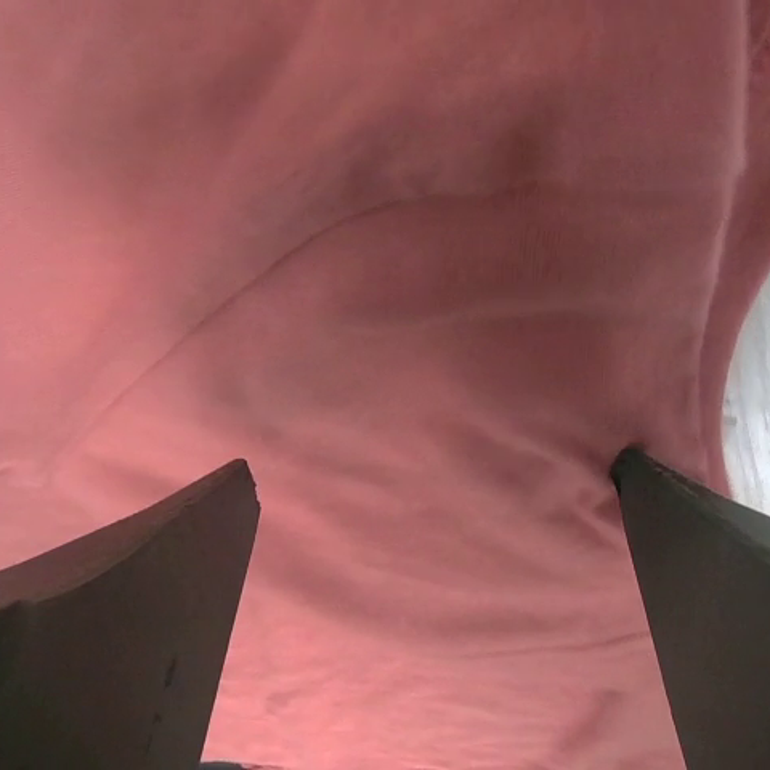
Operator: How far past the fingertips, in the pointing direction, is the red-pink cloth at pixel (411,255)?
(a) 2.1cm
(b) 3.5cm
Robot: a
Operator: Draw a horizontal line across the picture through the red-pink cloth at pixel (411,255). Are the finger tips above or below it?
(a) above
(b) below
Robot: b
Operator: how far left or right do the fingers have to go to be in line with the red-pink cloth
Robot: 0.5cm to the left
